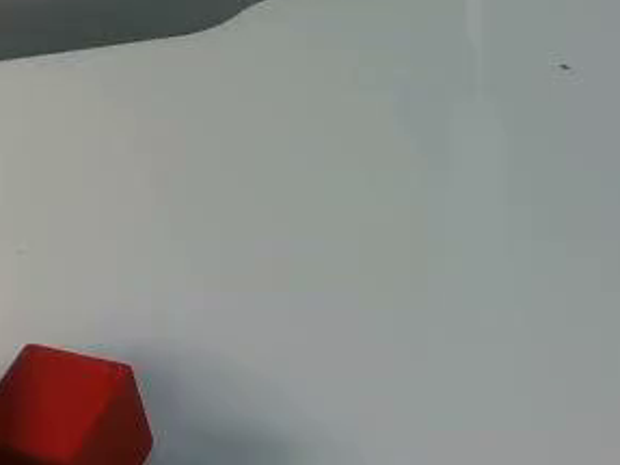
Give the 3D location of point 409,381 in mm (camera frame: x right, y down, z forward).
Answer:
(42, 63, 552)

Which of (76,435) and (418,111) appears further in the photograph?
(418,111)

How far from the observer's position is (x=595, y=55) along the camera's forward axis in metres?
0.716

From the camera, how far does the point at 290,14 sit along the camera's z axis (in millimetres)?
788

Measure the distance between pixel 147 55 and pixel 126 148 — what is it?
9.0 centimetres

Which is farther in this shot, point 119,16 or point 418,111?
point 119,16

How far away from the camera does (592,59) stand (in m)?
0.713

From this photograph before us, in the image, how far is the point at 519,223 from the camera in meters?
0.619

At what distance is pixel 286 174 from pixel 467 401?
180 millimetres

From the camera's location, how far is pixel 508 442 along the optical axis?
1.711 feet

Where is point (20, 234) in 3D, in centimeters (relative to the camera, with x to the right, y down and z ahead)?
(-14.6, 0.1, 65.7)

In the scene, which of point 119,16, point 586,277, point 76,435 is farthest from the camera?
point 119,16

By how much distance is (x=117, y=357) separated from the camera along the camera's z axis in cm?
58.3

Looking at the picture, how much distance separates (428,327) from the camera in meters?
0.575

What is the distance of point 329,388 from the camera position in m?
0.555

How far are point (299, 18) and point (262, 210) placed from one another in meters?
0.177

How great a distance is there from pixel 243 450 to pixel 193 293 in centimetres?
10.0

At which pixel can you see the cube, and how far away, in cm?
[57,435], 48.7 cm
